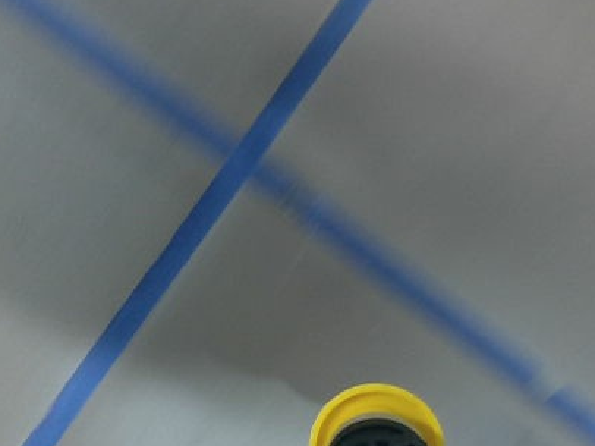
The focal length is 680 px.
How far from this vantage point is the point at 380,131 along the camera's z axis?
274mm

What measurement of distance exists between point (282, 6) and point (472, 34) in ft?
0.252

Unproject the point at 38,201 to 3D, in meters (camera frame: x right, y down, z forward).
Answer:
(-0.097, -0.008, 0.262)

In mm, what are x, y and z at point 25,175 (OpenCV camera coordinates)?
(-102, -18, 262)

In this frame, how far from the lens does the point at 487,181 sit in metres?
0.277

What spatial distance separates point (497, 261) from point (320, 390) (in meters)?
0.090

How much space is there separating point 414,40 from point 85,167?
137 millimetres

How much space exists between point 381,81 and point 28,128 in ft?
0.447

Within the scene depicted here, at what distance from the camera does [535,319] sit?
0.908 feet

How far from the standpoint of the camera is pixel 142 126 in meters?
0.266

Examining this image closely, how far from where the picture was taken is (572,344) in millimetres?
278

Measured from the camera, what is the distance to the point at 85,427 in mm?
260

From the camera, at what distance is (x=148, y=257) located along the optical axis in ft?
0.867

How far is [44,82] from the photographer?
263 mm

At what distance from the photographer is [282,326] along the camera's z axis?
0.268 m

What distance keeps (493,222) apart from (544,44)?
0.075 meters

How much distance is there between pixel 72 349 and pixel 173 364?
0.038m

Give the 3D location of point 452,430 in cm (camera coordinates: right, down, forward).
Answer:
(6.4, 8.5, 27.2)
